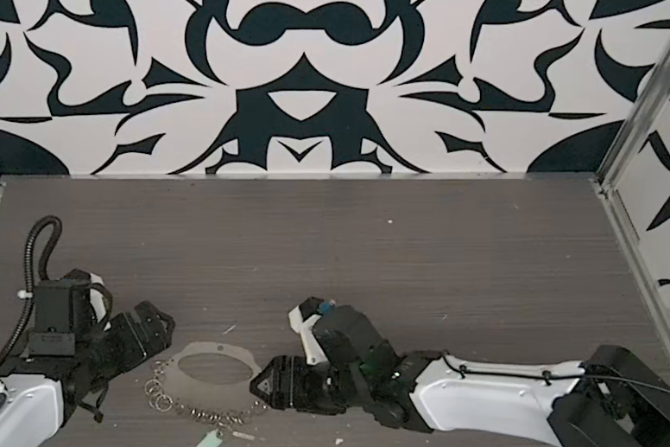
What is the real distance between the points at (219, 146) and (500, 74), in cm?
51.0
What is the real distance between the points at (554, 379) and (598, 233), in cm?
76.1
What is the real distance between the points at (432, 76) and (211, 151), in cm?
42.0
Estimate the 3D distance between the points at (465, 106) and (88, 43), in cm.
65.5
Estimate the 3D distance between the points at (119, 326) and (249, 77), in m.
0.513
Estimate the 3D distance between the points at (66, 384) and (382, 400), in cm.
32.8
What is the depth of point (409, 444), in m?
0.909
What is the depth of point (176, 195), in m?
1.237
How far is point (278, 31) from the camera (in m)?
1.047
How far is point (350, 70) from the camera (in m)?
1.099
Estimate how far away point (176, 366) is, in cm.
97.9
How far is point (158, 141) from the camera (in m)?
1.213
